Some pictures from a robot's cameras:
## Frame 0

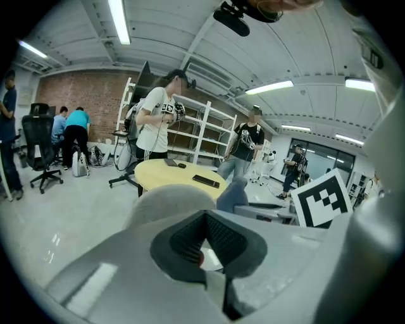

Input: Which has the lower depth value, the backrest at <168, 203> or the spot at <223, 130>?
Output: That's the backrest at <168, 203>.
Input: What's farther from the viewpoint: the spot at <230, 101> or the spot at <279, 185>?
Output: The spot at <279, 185> lies farther out.
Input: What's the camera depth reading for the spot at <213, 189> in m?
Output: 0.49 m.
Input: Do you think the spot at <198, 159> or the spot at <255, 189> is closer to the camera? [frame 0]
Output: It looks like the spot at <255, 189> is nearer.
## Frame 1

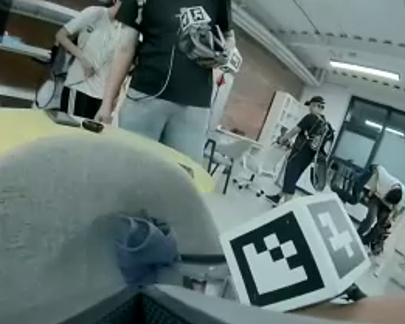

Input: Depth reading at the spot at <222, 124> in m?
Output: The depth is 4.04 m.
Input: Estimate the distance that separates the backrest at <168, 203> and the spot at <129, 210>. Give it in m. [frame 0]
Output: Looks like 1.06 m.
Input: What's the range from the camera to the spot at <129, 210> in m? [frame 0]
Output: 0.88 m or so.
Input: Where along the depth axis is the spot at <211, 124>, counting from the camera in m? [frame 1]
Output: It's about 3.10 m away.
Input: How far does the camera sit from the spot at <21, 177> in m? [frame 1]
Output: About 0.16 m.
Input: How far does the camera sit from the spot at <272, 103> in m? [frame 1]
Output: Roughly 4.71 m.
